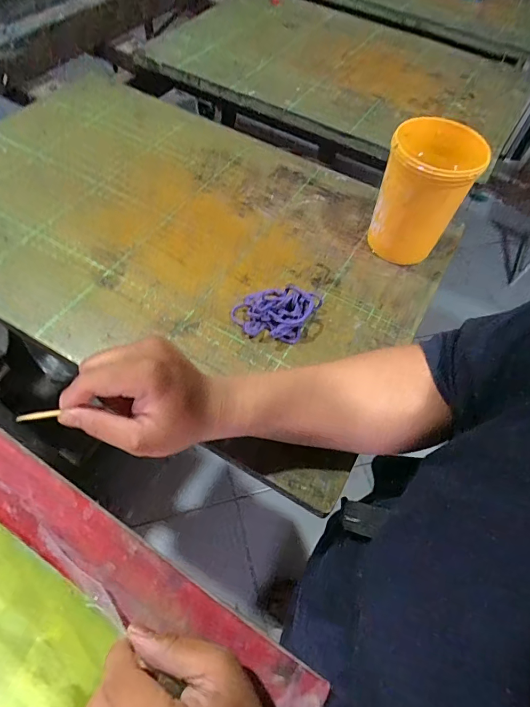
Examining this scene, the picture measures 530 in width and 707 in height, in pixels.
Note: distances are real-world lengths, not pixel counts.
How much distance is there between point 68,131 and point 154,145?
0.393 feet

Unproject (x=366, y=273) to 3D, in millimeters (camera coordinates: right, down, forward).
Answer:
(114, -89, 465)

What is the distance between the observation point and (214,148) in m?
0.57

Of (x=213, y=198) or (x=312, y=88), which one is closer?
(x=213, y=198)

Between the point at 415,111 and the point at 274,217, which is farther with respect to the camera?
the point at 415,111

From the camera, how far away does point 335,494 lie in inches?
13.02

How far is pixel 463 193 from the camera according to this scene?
392 millimetres

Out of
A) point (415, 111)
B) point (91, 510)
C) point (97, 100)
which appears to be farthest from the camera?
point (415, 111)

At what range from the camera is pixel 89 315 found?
0.41 meters

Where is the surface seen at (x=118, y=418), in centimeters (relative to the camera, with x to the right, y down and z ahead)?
(-9.5, 4.2, 27.0)

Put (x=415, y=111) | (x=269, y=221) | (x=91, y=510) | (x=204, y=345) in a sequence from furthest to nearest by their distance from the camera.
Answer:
(x=415, y=111) > (x=269, y=221) > (x=204, y=345) > (x=91, y=510)

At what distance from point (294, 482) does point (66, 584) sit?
168 millimetres

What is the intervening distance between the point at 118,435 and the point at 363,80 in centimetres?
85.8

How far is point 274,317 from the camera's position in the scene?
0.40 metres

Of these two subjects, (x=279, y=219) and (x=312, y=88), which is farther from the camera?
(x=312, y=88)

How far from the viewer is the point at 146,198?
1.643ft

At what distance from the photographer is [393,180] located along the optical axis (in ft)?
1.30

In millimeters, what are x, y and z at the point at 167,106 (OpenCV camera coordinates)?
(-146, -367, 621)

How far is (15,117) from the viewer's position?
1.899 feet

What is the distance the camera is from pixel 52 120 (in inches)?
22.98

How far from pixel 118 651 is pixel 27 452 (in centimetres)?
14.5

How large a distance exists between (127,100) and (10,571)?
2.061ft

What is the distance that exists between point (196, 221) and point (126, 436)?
0.30 metres
